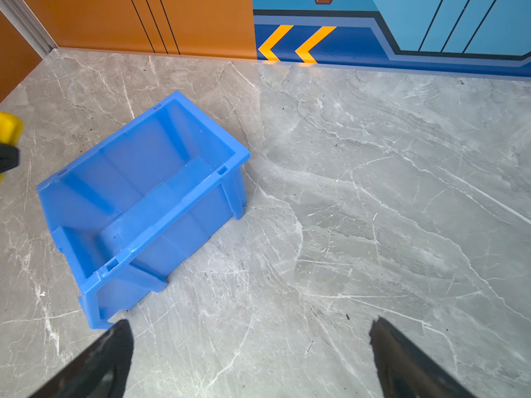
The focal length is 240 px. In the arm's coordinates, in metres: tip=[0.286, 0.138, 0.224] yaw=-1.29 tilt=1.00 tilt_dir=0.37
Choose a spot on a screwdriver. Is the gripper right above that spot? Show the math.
Screwdriver: at (3, 130)
Going straight down, the gripper lands at: (273, 339)
Offset right in the picture ≈ -0.178 m
Offset up in the picture ≈ 0.120 m
Picture right, in the arm's axes = (cos(yaw), sin(yaw)) = (cos(-1.29), sin(-1.29)) = (0.277, -0.961)
Picture up, in the arm's axes = (-sin(yaw), cos(yaw)) = (0.961, 0.277)
Move = offset right × picture right + offset up × picture up = -0.178 × (0.277, -0.961) + 0.120 × (0.961, 0.277) = (0.066, 0.204) m
Goal = tip + move = (0.286, 0.138) + (0.066, 0.204) = (0.352, 0.342) m
Length of the move = √(0.066² + 0.204²) = 0.214 m
Lined up (within 0.02 m)? 0.214 ≥ 0.02, so no
